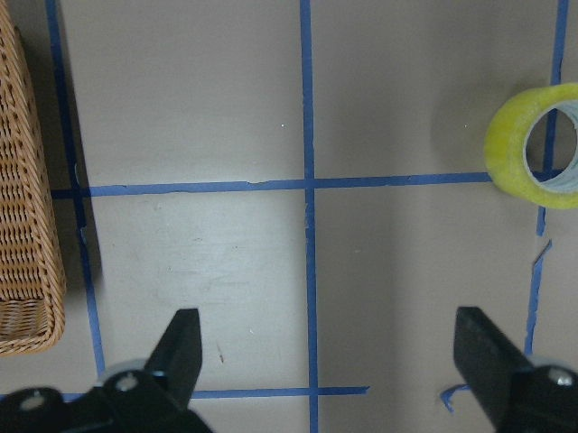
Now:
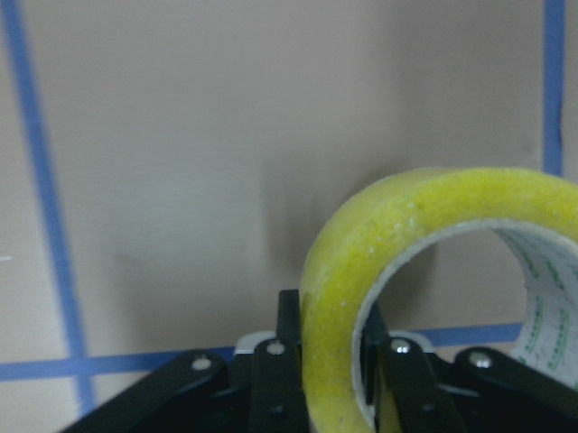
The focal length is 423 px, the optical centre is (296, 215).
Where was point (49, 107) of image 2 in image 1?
[364, 65]
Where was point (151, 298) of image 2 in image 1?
[396, 152]
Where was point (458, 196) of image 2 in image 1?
[547, 100]
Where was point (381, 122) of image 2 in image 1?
[507, 75]
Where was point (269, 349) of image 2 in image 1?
on the gripper
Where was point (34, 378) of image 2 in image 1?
[341, 187]
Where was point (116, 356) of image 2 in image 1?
[377, 179]
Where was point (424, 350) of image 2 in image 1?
on the gripper
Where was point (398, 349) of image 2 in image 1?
on the gripper
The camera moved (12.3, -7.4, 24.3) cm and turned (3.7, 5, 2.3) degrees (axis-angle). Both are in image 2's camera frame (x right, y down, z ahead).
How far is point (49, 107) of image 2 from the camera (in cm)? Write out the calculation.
In image 1: (364, 65)
Lens distortion: small
Without the rotation = (364, 65) rotated by (-3.7, -5, -2.3) degrees = (320, 95)
Shift in x = 320 - 49 = 271 px
Pixels from centre = 320 - 296 = 24 px
Depth = (focal length × move right - pixels from centre × move ahead) / shift = (423 × 12.3 - 24 × 24.3) / 271 = (5202.9 - 583.2) / 271 = 4619.7 / 271 = 17.0 cm
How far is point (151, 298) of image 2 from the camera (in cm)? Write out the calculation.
In image 1: (396, 152)
Lens distortion: small
Without the rotation = (396, 152) rotated by (-3.7, -5, -2.3) degrees = (355, 177)
Shift in x = 355 - 151 = 204 px
Pixels from centre = 355 - 296 = 59 px
Depth = (focal length × move right - pixels from centre × move ahead) / shift = (423 × 12.3 - 59 × 24.3) / 204 = (5202.9 - 1433.7) / 204 = 3769.2 / 204 = 18.5 cm
